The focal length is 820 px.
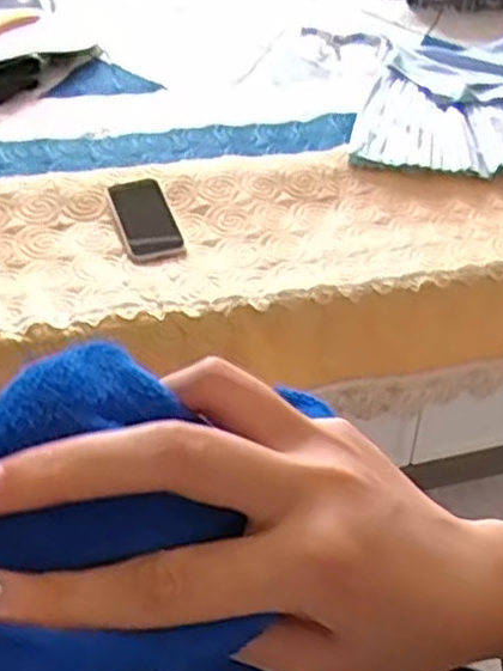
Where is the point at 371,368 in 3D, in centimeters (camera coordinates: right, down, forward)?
(16.1, 4.5, 108.3)

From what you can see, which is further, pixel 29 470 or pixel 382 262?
pixel 382 262

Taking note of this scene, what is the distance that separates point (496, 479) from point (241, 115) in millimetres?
716

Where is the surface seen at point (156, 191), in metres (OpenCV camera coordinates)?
(-0.124, -0.188, 1.127)

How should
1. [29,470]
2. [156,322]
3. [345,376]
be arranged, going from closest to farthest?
[29,470] → [156,322] → [345,376]

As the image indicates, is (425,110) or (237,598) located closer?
(237,598)

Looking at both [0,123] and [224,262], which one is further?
[0,123]

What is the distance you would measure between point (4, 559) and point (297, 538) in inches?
2.71

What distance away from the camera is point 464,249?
1076mm

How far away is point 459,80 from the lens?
1.299m

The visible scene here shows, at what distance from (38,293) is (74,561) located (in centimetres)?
83.8

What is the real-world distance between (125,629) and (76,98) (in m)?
1.206

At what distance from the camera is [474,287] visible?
1.038m

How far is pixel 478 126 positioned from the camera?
4.028 feet

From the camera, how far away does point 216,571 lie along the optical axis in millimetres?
195

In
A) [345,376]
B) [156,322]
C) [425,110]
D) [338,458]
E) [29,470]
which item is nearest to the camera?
[29,470]

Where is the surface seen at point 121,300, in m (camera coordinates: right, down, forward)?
(-0.152, -0.039, 0.993)

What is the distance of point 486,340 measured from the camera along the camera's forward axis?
1106 millimetres

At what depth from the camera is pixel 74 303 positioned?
0.990 meters

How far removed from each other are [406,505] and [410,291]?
806 mm

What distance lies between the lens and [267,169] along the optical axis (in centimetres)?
115.9

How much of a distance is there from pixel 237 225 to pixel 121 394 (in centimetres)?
89.8

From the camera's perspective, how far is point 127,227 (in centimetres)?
110.4
